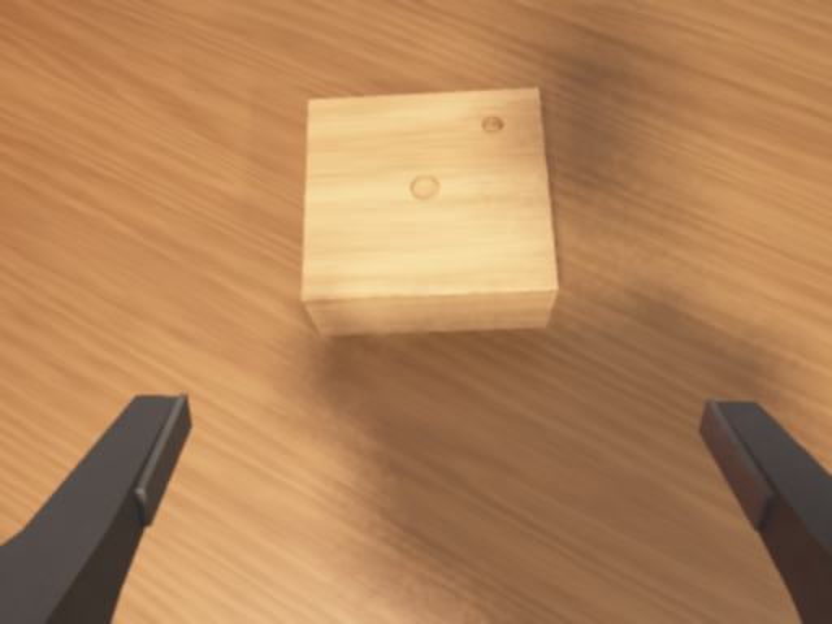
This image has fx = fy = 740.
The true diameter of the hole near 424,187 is 1.0 cm.
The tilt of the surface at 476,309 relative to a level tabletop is 90 degrees.
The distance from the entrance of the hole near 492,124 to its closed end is 0.6 cm.
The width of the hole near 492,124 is 0.8 cm.
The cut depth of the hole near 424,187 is 0.4 cm.
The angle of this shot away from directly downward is 21 degrees.
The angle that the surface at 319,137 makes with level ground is 0 degrees.
